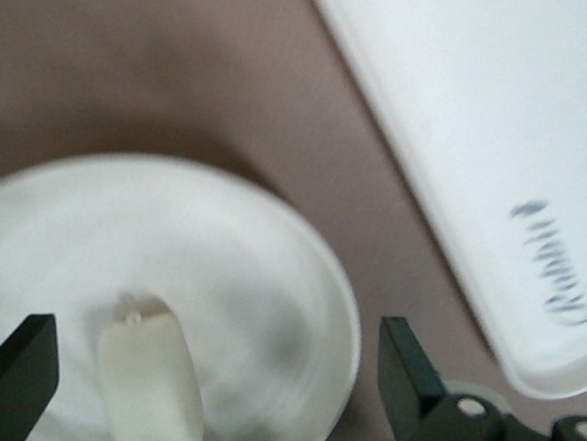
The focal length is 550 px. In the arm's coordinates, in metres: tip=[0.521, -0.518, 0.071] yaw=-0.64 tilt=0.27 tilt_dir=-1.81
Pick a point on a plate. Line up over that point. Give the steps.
Plate: at (68, 235)
Where the gripper would land: (208, 231)
Gap right in the picture ~ -0.058 m
Gap up in the picture ~ 0.003 m
Picture right, in the arm's axes = (cos(yaw), sin(yaw)) = (cos(-0.64), sin(-0.64)) = (0.802, -0.597)
Picture up, in the arm's axes = (-sin(yaw), cos(yaw)) = (0.597, 0.802)
Move = gap right * picture right + gap up * picture up = -0.058 * (0.802, -0.597) + 0.003 * (0.597, 0.802) = (-0.045, 0.037) m
New position = tip + move = (0.521, -0.518) + (-0.045, 0.037) = (0.476, -0.481) m
Distance to move = sqrt((-0.045)**2 + 0.037**2) = 0.058 m
Lined up to begin with (within 0.02 m)? 0.058 >= 0.02, so no
